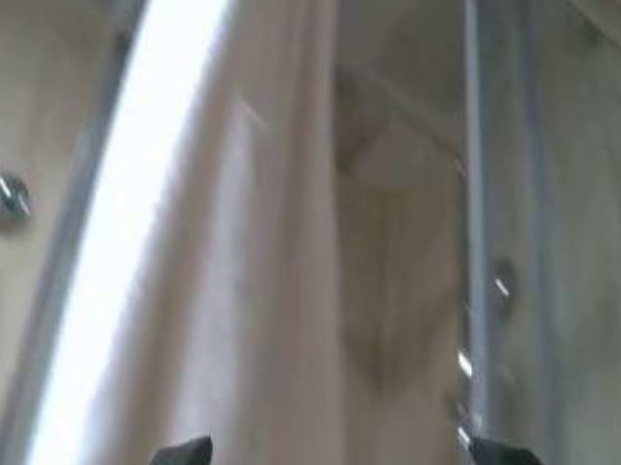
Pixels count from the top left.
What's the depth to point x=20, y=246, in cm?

around 111.2 cm

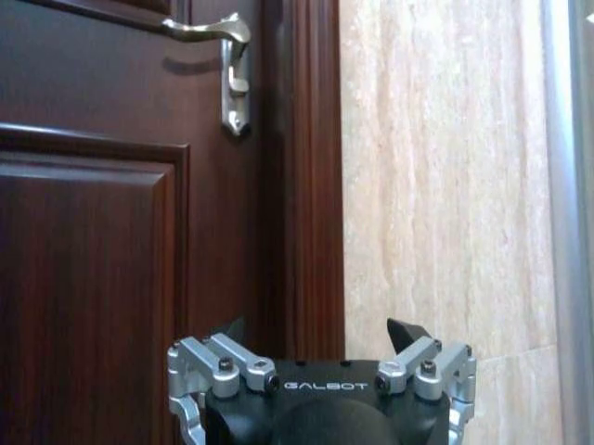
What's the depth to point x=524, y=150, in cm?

around 53.9 cm

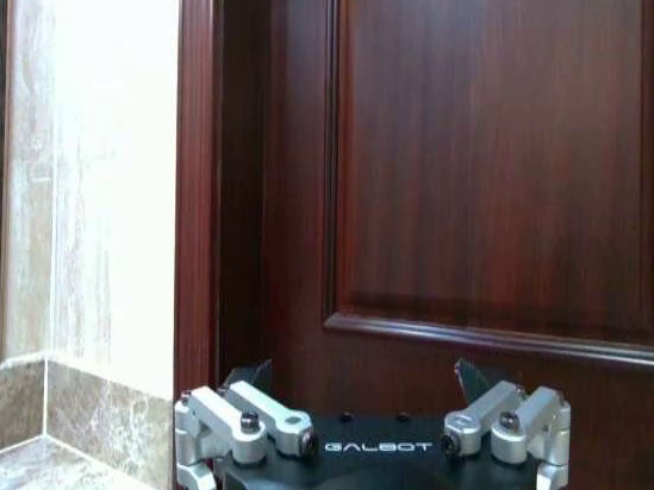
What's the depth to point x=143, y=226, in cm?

around 66.7 cm

